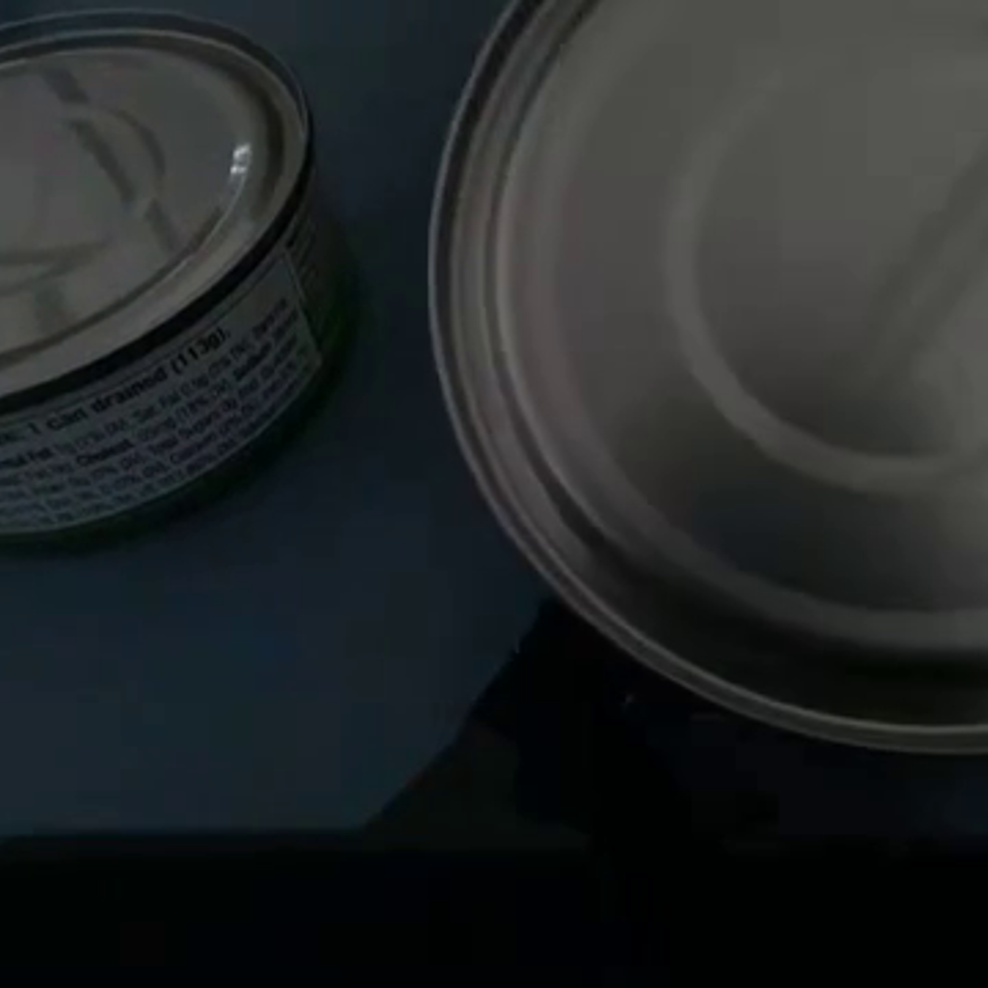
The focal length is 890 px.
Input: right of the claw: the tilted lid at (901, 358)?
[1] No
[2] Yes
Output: [2] Yes
